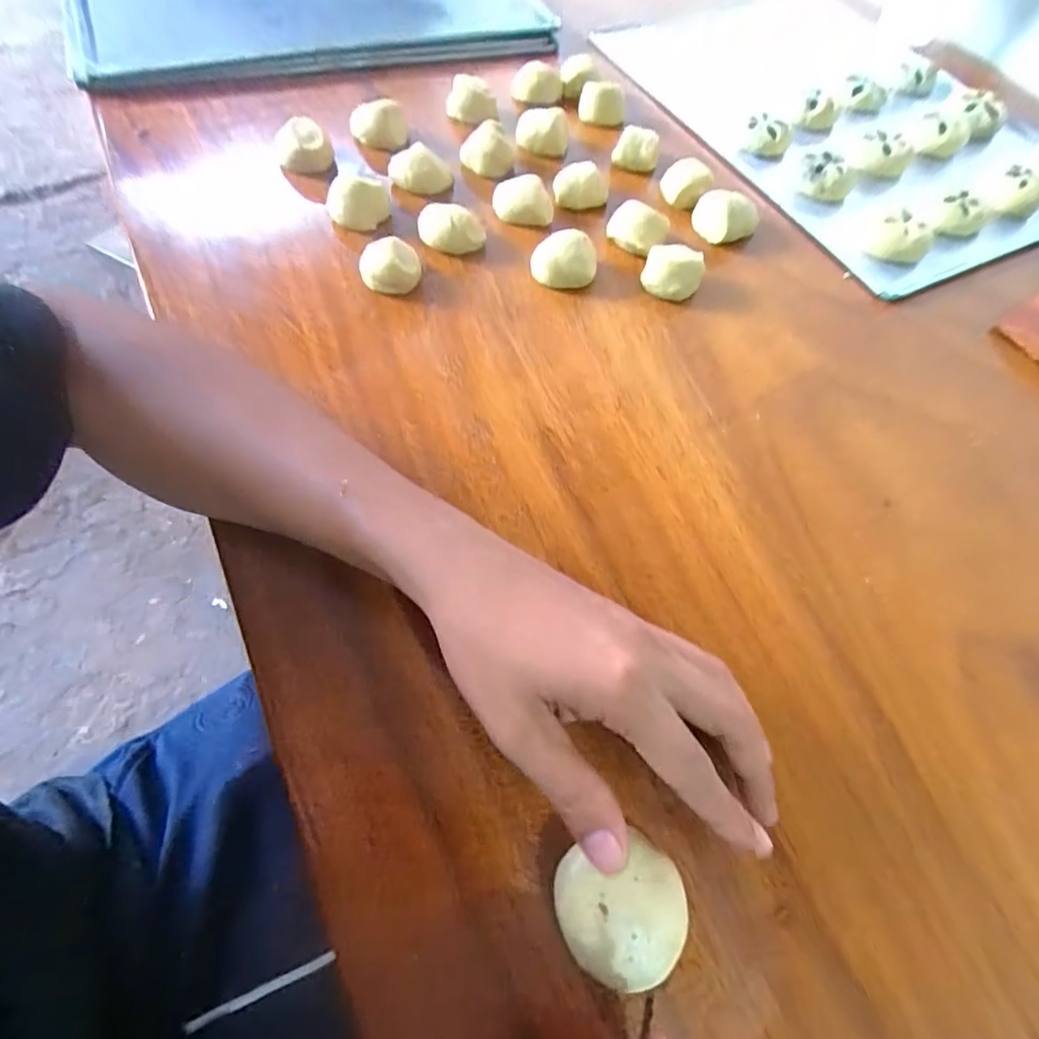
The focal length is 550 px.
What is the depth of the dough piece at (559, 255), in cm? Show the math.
Opposite edges: (529, 261), (597, 261)
Real size ≈ 4.9 cm
Size in the image = 597 - 529 = 68 px
Distance = focal length * real size / size in the image = 550 * 4.9 / 68 = 39.6 cm
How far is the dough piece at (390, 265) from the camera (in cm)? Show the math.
Opposite edges: (358, 265), (422, 265)
Real size ≈ 4.4 cm
Size in the image = 422 - 358 = 64 px
Distance = focal length * real size / size in the image = 550 * 4.4 / 64 = 37.8 cm
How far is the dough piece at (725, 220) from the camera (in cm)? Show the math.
Opposite edges: (691, 217), (759, 217)
Real size ≈ 5.4 cm
Size in the image = 759 - 691 = 68 px
Distance = focal length * real size / size in the image = 550 * 5.4 / 68 = 43.7 cm
